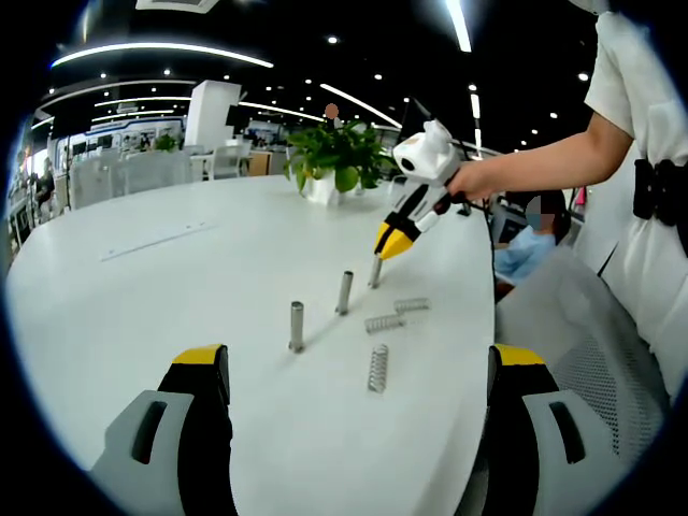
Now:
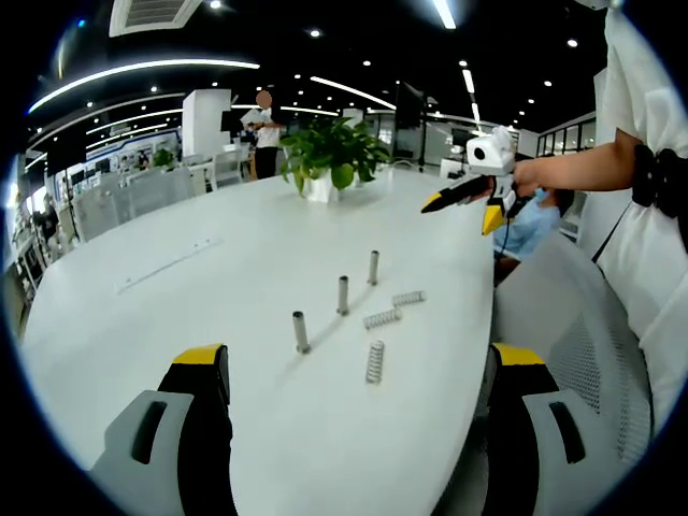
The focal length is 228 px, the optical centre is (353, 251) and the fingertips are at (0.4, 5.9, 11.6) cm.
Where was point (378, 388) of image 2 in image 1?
[381, 396]
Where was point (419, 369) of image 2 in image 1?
[425, 378]
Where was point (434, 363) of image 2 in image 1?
[441, 373]
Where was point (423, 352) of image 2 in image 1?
[428, 360]
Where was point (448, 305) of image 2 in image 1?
[453, 315]
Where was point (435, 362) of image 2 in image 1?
[442, 372]
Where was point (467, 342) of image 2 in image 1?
[472, 353]
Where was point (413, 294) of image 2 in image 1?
[417, 300]
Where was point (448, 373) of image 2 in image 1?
[455, 384]
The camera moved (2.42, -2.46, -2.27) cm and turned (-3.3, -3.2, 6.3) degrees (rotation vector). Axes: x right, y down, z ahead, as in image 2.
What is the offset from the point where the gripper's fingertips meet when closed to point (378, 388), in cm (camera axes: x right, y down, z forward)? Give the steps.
Match in image 1: (381, 396)
Lens distortion: too large to triangulate
Depth by eye ~ 20.6 cm
Right of the camera ~ 2.6 cm
Down from the camera ~ 14.3 cm
From the fingertips = (right, down, depth) - fingertips = (2.6, 14.3, 20.6) - (0.4, 5.9, 11.6) = (2.2, 8.4, 9.0) cm
If I closed now, would that point be between the fingertips? no
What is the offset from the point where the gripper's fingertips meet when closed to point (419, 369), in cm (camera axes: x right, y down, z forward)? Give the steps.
Match in image 1: (425, 378)
Lens distortion: too large to triangulate
Depth by eye ~ 22.7 cm
Right of the camera ~ 7.6 cm
Down from the camera ~ 13.4 cm
From the fingertips = (right, down, depth) - fingertips = (7.6, 13.4, 22.7) - (0.4, 5.9, 11.6) = (7.2, 7.5, 11.1) cm
If I closed now, would that point be between the fingertips? no
